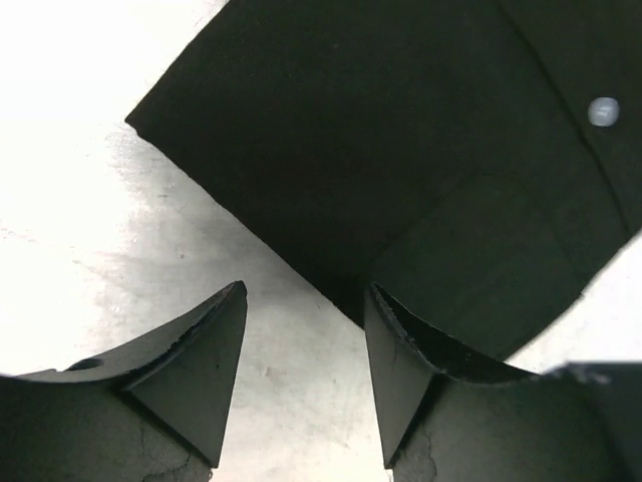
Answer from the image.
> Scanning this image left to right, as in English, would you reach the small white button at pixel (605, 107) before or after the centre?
after
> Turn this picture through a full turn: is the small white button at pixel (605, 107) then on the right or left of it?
right
